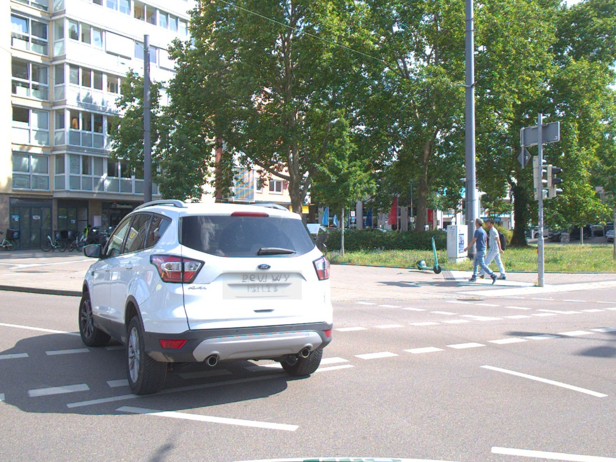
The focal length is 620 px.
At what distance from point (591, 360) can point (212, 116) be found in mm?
37523

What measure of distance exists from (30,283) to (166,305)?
1255cm

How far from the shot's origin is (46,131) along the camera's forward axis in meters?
39.8

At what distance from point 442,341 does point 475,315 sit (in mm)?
2924

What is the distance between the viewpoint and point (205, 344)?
477cm

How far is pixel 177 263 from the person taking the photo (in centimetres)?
496

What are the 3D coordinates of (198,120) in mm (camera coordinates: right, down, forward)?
(-6554, -6339, 37468)

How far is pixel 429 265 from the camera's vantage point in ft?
66.1

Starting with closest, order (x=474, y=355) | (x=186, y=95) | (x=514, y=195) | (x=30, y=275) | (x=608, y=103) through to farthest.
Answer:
(x=474, y=355) → (x=30, y=275) → (x=186, y=95) → (x=608, y=103) → (x=514, y=195)

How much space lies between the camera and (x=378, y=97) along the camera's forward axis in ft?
118

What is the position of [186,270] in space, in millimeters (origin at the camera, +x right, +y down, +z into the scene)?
(-951, 299, 4903)

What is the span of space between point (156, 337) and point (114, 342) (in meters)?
3.10

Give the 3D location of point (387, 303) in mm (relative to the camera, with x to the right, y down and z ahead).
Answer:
(1620, 1408, 12604)

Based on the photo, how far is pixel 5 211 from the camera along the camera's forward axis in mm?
37386

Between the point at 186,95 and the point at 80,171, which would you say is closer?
the point at 186,95

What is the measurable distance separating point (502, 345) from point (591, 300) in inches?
256

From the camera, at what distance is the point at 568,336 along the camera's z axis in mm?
8381

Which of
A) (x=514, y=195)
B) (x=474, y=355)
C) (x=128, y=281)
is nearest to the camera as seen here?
(x=128, y=281)

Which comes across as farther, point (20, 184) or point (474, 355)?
point (20, 184)

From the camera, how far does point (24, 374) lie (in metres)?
6.39

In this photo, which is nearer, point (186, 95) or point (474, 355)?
point (474, 355)

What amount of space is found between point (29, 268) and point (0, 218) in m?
16.9

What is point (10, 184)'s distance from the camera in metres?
37.5
